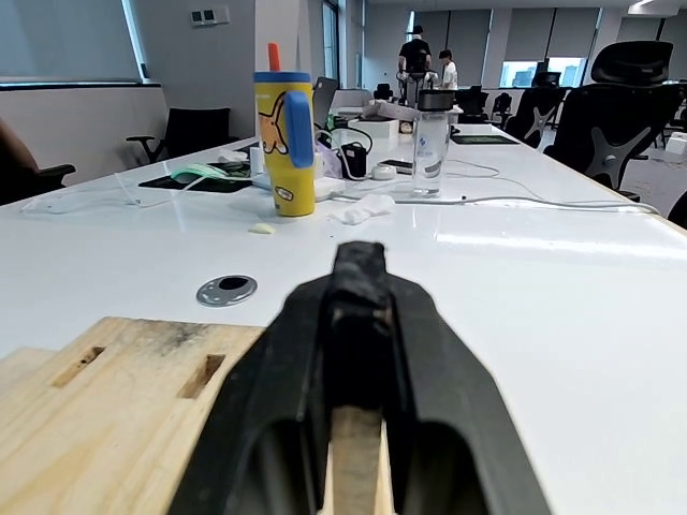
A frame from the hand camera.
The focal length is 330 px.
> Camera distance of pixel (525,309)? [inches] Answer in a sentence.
Along the camera's viewing axis, pixel (525,309) is 10.9 in out.
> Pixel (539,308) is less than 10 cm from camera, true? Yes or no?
no
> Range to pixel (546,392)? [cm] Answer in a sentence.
Relative to the camera, pixel (546,392) sits at a depth of 20.2 cm.
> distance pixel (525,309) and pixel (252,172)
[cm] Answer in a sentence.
The direct distance between pixel (525,309) and pixel (252,172) works out to 60.9 cm.
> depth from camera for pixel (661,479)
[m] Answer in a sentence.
The z-distance from the camera to pixel (661,479) is 0.154 m.
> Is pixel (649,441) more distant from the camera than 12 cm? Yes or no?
yes
